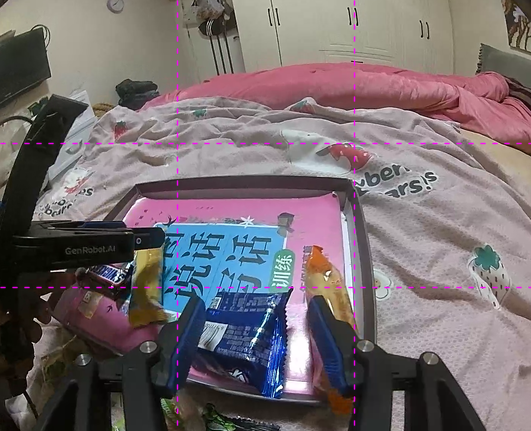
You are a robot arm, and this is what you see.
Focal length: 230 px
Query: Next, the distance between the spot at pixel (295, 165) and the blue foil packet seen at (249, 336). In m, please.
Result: 0.272 m
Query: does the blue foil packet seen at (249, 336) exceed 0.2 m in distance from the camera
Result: no
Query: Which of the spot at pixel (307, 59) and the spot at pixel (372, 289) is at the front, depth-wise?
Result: the spot at pixel (372, 289)
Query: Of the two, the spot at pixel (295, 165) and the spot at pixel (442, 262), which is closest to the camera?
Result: the spot at pixel (442, 262)
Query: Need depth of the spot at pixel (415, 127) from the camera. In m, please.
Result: 0.400 m
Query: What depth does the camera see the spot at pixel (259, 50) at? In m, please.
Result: 2.064 m
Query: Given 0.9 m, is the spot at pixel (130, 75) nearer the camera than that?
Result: no
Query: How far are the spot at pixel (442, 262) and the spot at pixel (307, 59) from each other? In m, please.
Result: 2.562 m
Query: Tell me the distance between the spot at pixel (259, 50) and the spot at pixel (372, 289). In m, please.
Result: 2.678 m
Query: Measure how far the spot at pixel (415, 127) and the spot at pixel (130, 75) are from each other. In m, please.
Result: 2.546 m
